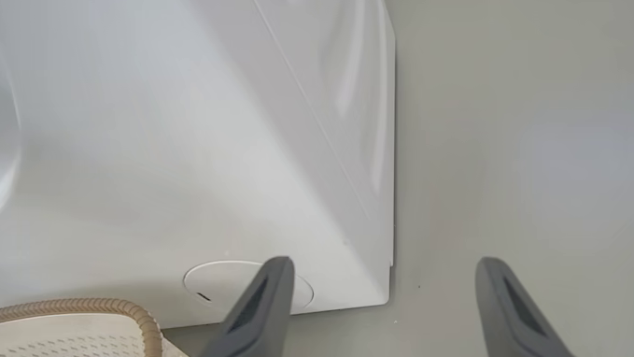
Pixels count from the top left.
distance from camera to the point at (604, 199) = 388 millimetres
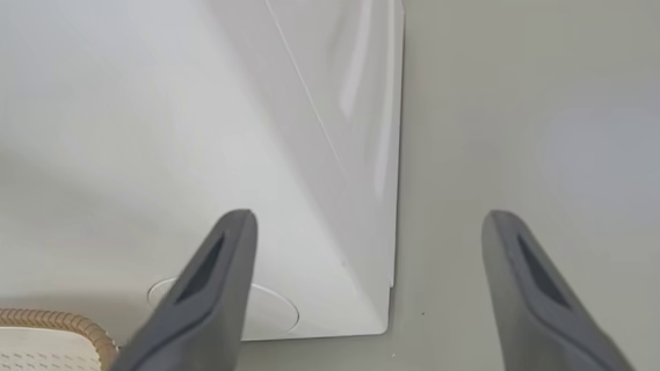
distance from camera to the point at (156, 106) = 248 millimetres
